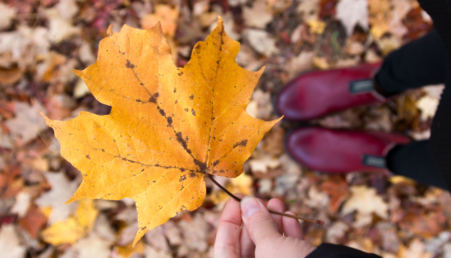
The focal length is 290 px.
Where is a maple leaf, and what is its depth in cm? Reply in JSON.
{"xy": [162, 122], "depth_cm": 20.6}
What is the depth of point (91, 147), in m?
0.195
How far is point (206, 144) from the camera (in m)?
0.216
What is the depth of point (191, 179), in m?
0.217
